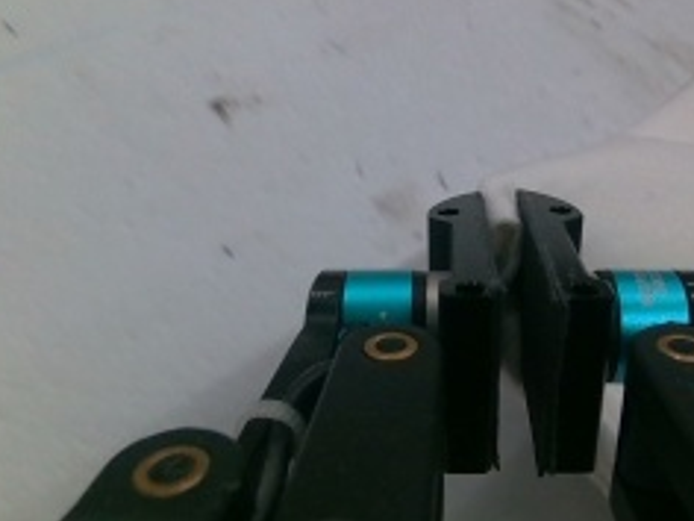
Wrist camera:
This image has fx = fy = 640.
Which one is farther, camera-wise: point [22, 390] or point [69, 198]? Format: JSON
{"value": "point [69, 198]"}
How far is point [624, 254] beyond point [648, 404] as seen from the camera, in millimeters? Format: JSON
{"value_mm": 82}
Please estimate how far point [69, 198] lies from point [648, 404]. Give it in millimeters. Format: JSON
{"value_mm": 126}
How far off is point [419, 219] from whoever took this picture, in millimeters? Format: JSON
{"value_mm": 153}
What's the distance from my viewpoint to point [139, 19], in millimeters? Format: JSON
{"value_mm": 182}
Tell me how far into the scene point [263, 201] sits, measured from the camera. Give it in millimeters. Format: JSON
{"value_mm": 151}
